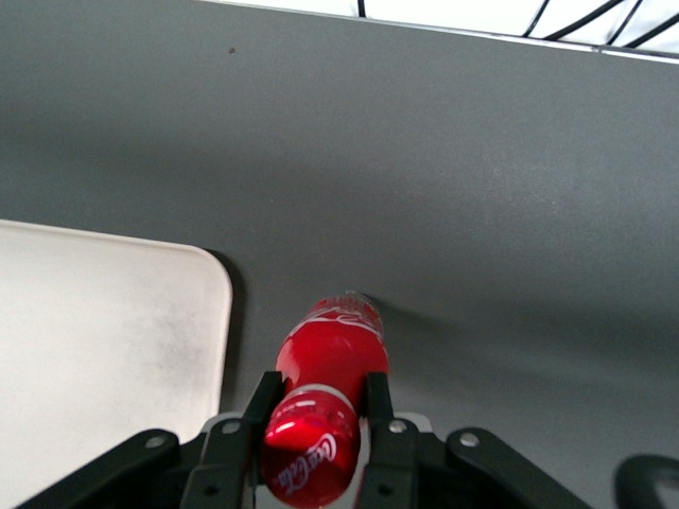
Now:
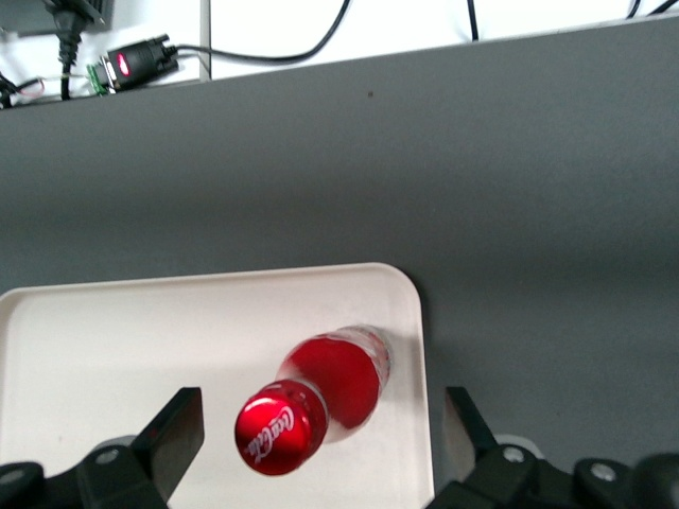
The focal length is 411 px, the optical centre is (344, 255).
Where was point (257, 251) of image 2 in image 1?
[73, 205]
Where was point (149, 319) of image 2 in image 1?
out of view
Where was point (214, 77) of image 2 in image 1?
out of view
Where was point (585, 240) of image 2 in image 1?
[414, 267]
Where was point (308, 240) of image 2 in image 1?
[131, 205]
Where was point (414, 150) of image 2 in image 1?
[265, 129]
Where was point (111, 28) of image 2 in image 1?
out of view
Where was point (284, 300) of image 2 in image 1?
[95, 265]
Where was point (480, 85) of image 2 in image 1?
[352, 71]
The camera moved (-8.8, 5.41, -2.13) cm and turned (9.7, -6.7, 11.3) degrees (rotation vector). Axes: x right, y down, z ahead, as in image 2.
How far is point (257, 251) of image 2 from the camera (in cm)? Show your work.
In image 1: (73, 205)
Lens distortion: small
Corrected for the turn = (73, 205) rotated by (-9.7, 6.7, -11.3) degrees = (139, 322)
Shift in x = 139 - 257 = -118 px
Pixels from centre = 139 - 344 = -205 px
Depth = (focal length · move right - pixels from centre · move ahead) / shift = (411 · (-8.8) - (-205) · (-2.13)) / (-118) = (-3616.8 - 436.65) / (-118) = -4053.45 / (-118) = 34.4 cm
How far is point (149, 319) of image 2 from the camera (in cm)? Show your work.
In image 1: out of view, so can't triangulate
Depth by eye ≈ 34.3 cm
